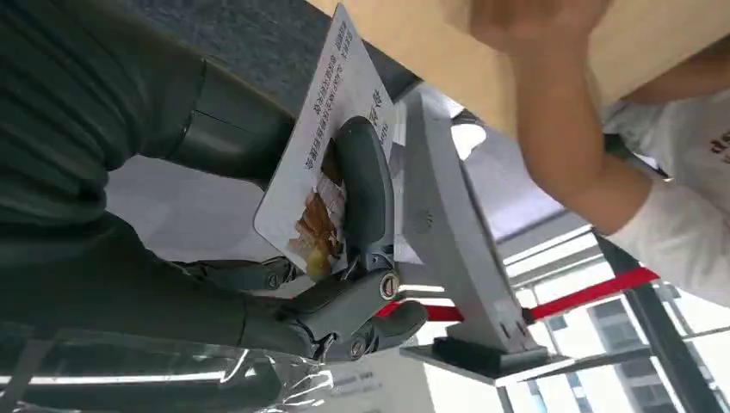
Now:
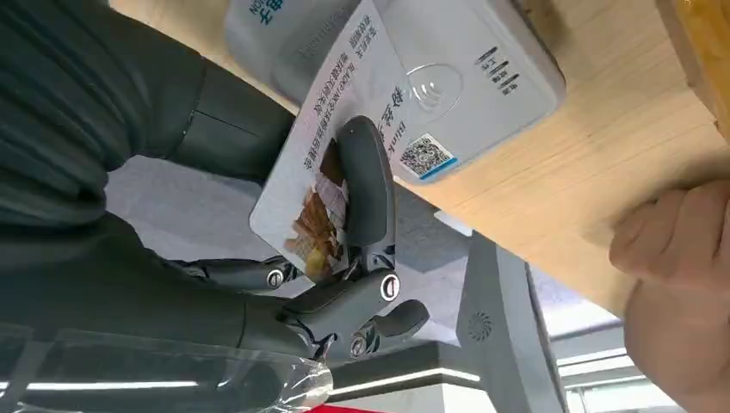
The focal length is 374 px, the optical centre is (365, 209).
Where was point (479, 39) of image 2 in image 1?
out of view
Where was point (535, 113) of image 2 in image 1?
out of view
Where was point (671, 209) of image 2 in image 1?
out of view
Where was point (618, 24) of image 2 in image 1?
out of view
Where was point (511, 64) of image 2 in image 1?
out of view
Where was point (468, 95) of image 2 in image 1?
out of view
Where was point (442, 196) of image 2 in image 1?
out of view
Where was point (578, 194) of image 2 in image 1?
out of view
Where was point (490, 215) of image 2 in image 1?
[354, 8]
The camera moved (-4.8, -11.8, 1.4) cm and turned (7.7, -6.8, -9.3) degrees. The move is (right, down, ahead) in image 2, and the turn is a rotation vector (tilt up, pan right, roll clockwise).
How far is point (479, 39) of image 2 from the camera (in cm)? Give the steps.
Same point in image 1: out of view, so can't triangulate
Estimated depth ≈ 14.0 cm
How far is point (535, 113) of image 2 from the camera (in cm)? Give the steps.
Same point in image 1: out of view, so can't triangulate
Estimated depth ≈ 16.9 cm
